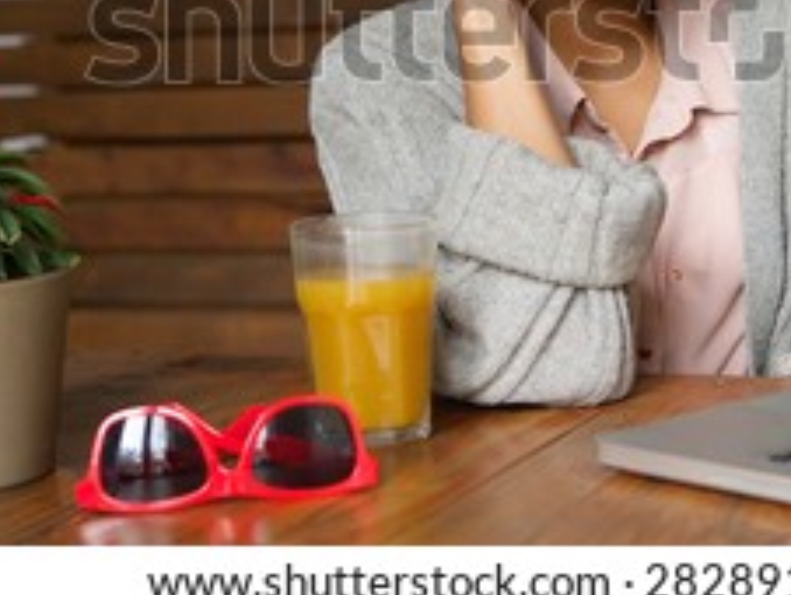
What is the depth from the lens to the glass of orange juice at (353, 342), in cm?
115.7
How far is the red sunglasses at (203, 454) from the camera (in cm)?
103.1
